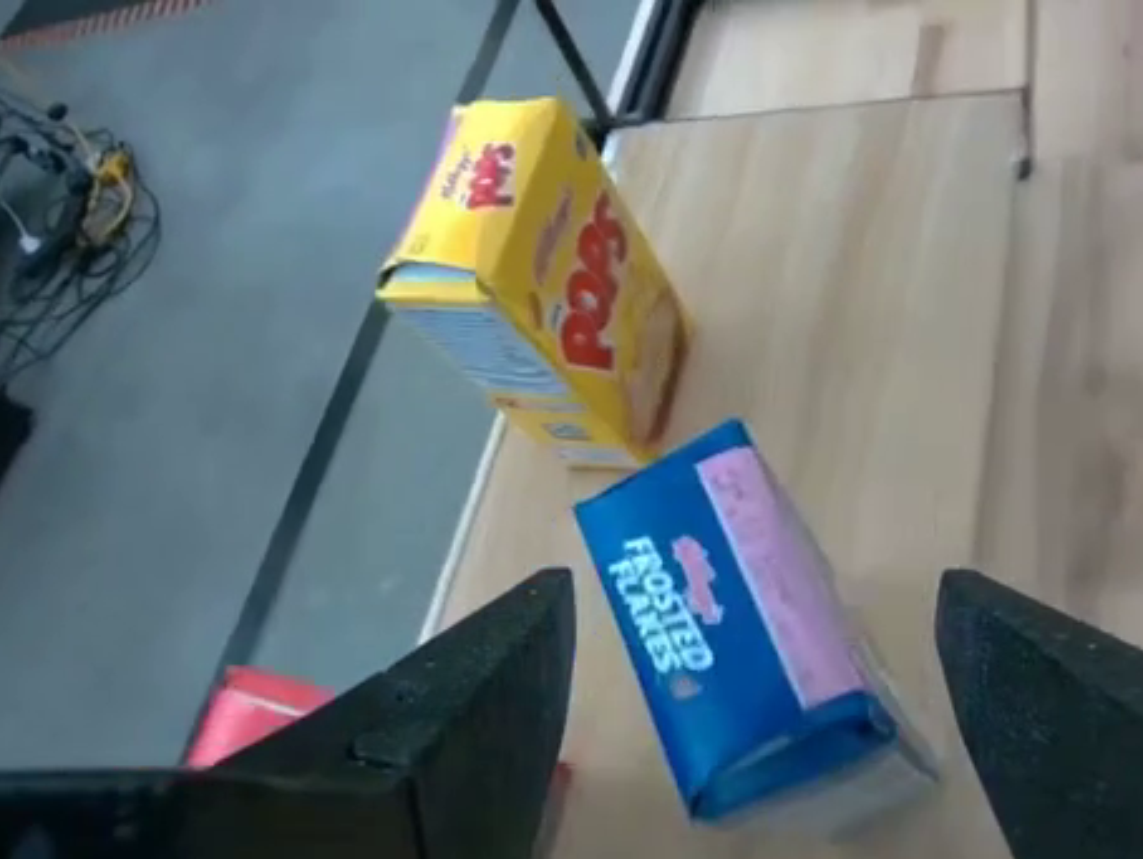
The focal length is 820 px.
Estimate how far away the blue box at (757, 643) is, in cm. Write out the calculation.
Real size ≈ 4.0 cm
Edges: (649, 702), (837, 600)
Apparent size = √((837 - 649)² + (702 - 600)²) = 214 px
Depth = focal length × real size / apparent size = 820 × 4.0 / 214 = 15.3 cm
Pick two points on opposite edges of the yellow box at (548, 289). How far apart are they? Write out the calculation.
Real size ≈ 7.6 cm
Edges: (471, 375), (623, 207)
Apparent size = √((623 - 471)² + (375 - 207)²) = 227 px
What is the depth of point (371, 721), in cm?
6.5
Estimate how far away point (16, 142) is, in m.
2.510
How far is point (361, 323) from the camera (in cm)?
176.6
